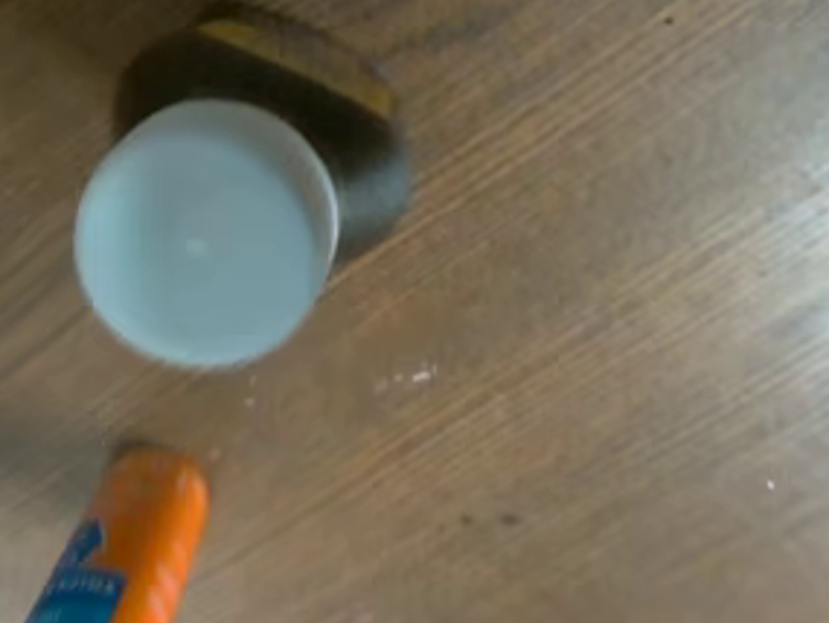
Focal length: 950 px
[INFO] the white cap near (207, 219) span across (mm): 29
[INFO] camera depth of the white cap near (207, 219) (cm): 10
